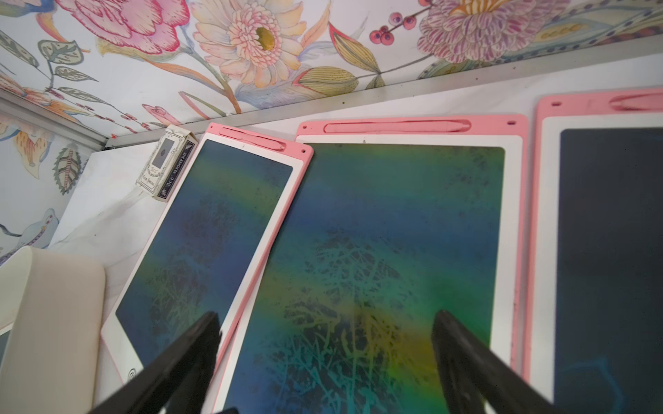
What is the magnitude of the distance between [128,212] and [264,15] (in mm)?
336

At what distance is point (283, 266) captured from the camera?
0.204 meters

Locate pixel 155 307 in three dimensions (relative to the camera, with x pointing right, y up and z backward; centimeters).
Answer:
(-18.5, -11.3, -25.6)

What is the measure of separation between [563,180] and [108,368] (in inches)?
17.66

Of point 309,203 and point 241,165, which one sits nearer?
point 309,203

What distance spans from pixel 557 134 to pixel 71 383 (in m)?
0.485

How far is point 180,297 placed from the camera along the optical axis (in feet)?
0.802

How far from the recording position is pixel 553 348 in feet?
0.392

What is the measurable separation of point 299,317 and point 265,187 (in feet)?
0.403

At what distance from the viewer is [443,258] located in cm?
15.3

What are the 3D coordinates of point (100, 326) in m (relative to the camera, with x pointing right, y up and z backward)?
(-0.283, -0.151, -0.294)

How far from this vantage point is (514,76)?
18.5 cm

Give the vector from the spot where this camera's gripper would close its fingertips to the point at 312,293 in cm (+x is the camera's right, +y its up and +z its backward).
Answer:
(-0.9, -2.0, -8.9)

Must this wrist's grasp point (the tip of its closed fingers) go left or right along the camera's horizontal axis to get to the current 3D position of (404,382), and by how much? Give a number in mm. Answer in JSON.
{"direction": "right", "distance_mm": 49}

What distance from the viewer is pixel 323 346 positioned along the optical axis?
168mm

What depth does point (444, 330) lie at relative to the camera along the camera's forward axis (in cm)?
8.6

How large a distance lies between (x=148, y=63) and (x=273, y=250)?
26.2 centimetres

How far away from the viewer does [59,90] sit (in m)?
0.371

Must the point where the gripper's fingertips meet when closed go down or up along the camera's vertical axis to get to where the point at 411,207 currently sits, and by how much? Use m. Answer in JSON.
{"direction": "up", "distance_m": 0.045}

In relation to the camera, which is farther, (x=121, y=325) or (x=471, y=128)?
(x=121, y=325)

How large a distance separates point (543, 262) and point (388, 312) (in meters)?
0.093

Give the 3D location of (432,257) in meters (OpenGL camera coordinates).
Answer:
(0.073, -0.037, -0.156)

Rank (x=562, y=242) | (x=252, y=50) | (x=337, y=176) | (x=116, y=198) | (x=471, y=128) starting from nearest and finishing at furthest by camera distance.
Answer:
(x=562, y=242) < (x=471, y=128) < (x=337, y=176) < (x=252, y=50) < (x=116, y=198)

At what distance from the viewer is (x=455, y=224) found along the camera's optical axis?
15.7 cm

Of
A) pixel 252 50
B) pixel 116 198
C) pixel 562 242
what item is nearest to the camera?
pixel 562 242

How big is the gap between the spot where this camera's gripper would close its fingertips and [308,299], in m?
0.093
